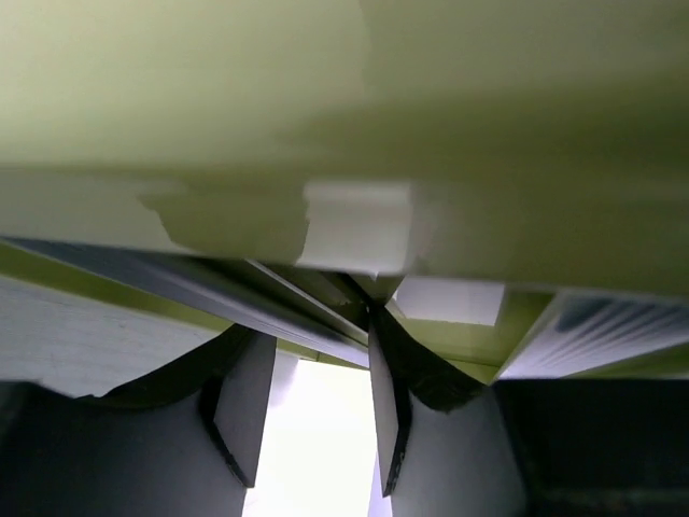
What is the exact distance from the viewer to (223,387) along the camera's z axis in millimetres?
79

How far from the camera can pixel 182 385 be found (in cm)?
7.5

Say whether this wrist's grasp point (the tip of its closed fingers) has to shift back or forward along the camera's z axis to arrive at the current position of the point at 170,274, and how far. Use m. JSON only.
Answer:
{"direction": "back", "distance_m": 0.081}

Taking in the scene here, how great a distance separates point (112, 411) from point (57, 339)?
0.10m

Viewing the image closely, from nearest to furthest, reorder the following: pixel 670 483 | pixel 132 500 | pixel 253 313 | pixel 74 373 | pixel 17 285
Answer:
pixel 670 483 < pixel 132 500 < pixel 253 313 < pixel 17 285 < pixel 74 373

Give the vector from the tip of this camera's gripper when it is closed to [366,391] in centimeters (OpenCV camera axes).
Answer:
(4.1, 13.4, 34.4)

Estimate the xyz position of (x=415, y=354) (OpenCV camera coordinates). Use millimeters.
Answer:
(17, 20, 94)

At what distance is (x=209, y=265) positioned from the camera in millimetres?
73

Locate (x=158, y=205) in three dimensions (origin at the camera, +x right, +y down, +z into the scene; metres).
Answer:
(-0.021, -0.007, 0.049)

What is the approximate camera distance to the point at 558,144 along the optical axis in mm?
38

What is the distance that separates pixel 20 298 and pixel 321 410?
0.906ft

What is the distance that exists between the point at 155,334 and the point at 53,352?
43 mm

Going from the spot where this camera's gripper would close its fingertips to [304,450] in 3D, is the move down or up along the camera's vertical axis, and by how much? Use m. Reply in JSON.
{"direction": "down", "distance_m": 0.128}

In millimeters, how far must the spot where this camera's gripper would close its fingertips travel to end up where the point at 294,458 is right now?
204

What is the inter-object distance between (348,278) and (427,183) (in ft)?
0.29

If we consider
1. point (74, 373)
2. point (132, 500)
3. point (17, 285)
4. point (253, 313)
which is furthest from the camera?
point (74, 373)

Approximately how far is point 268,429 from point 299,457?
0.07 metres

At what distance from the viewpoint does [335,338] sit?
0.441 feet

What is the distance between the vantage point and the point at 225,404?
80mm

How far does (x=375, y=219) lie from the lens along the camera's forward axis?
4.6 cm

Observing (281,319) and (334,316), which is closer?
(281,319)

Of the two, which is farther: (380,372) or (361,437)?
(361,437)

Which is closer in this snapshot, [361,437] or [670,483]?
[670,483]

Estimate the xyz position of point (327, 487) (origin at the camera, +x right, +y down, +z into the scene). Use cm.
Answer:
(-0.8, 20.8, 38.9)

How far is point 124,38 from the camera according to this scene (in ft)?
0.14

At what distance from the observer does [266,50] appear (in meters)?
0.04
